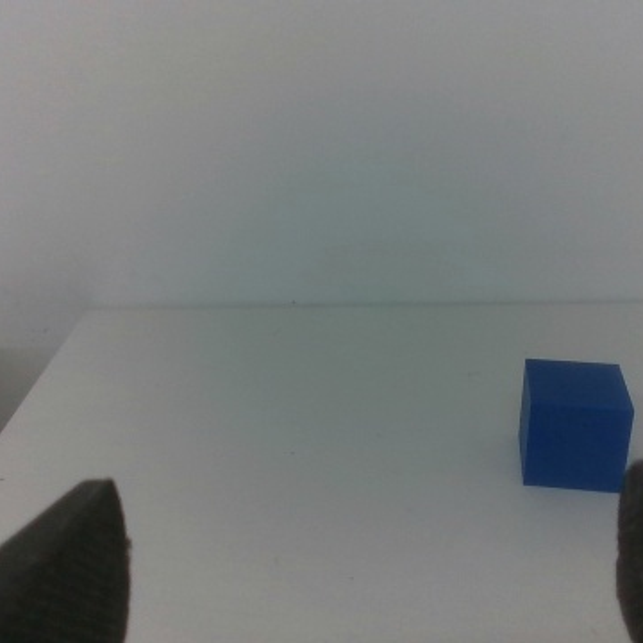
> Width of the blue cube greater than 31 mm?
yes
